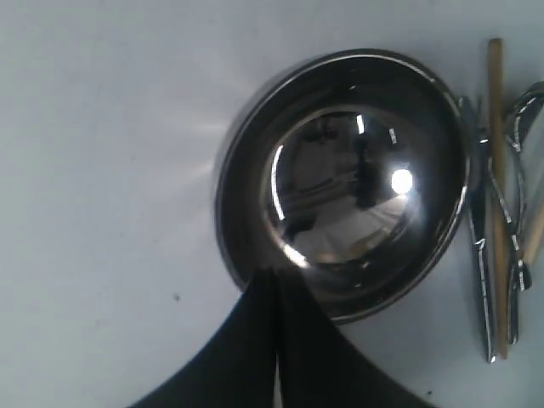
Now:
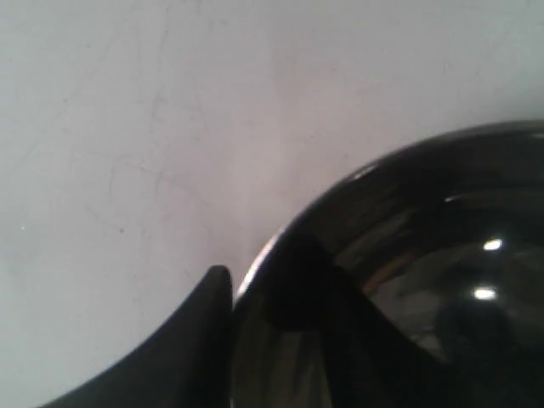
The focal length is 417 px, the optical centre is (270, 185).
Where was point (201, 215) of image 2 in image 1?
[134, 119]
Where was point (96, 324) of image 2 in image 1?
[68, 190]
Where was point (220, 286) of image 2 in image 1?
on the gripper
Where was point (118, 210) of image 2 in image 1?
[79, 114]
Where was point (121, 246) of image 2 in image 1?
[82, 138]
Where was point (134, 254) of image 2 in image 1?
[91, 144]
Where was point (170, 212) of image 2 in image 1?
[113, 116]
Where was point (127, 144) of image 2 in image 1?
[82, 71]
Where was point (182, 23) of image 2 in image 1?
out of view
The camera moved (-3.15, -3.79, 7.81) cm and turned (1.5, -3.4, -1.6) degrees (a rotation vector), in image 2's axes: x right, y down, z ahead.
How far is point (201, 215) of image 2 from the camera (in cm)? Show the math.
In image 1: (134, 119)
Lens distortion: small
With the camera's turn undone = (134, 119) rotated by (-1.5, 3.4, 1.6) degrees = (163, 128)
Disparity in y = 128 − 215 = -87 px
Pixels from centre = 128 − 185 = -57 px
Depth = (focal length × move down − pixels from centre × move ahead) / disparity = (417 × (-3.79) − (-57) × 7.81) / (-87) = (-1580.43 − (-445.17)) / (-87) = -1135.26 / (-87) = 13.0 cm
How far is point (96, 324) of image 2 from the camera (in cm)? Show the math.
In image 1: (68, 190)
Lens distortion: small
With the camera's turn undone = (68, 190) rotated by (-1.5, 3.4, 1.6) degrees = (97, 195)
Disparity in y = 195 − 324 = -129 px
Pixels from centre = 195 − 185 = 10 px
Depth = (focal length × move down − pixels from centre × move ahead) / disparity = (417 × (-3.79) − 10 × 7.81) / (-129) = (-1580.43 − 78.1) / (-129) = -1658.53 / (-129) = 12.9 cm
